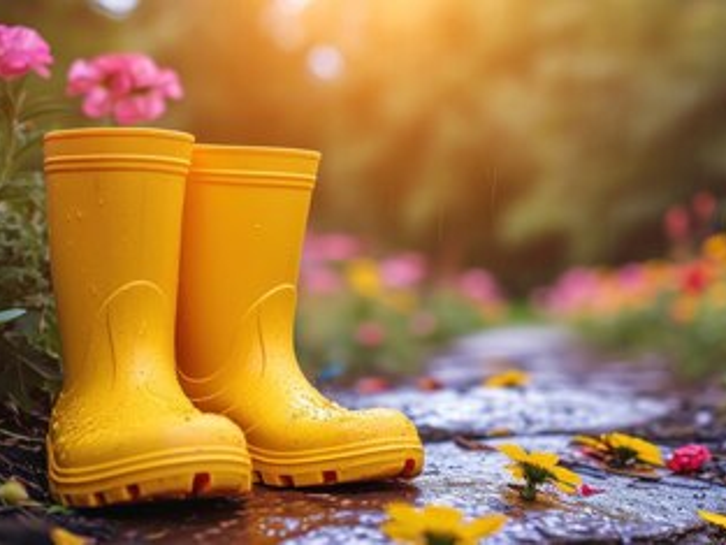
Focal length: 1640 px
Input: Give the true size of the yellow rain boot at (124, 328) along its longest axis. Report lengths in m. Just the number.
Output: 0.24
